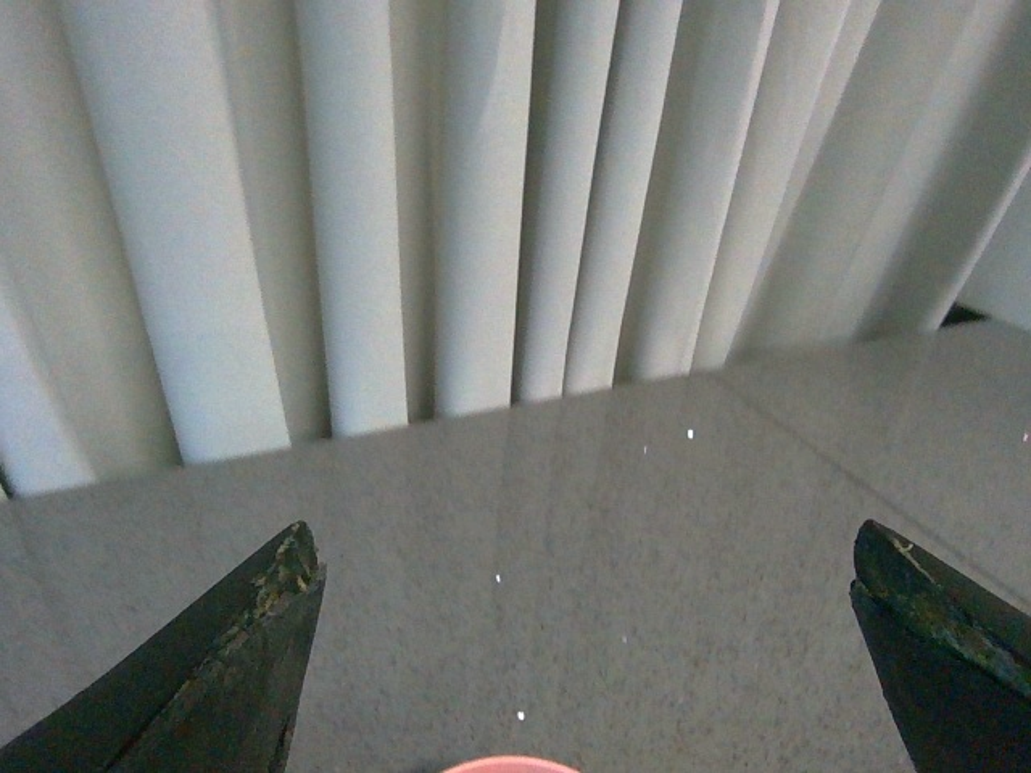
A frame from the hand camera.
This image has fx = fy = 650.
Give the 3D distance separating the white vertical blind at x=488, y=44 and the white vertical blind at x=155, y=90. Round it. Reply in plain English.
~0.22m
